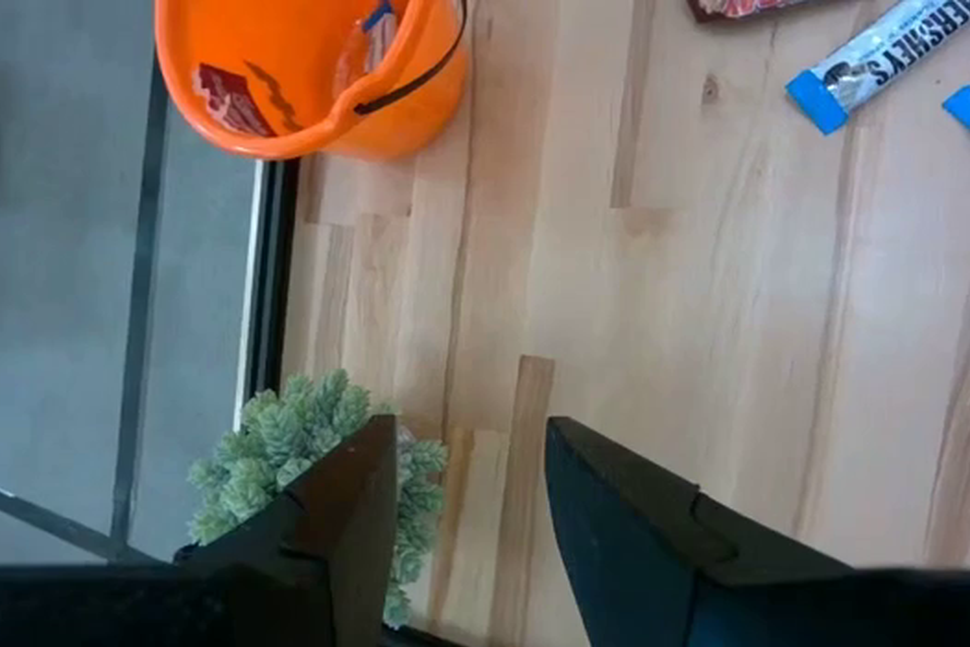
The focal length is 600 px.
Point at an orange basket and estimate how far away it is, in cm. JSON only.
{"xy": [312, 76], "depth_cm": 41.3}
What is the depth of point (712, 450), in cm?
33.9
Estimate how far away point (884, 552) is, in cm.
30.7
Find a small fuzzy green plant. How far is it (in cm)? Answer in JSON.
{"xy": [277, 435], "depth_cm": 30.9}
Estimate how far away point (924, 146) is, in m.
0.296
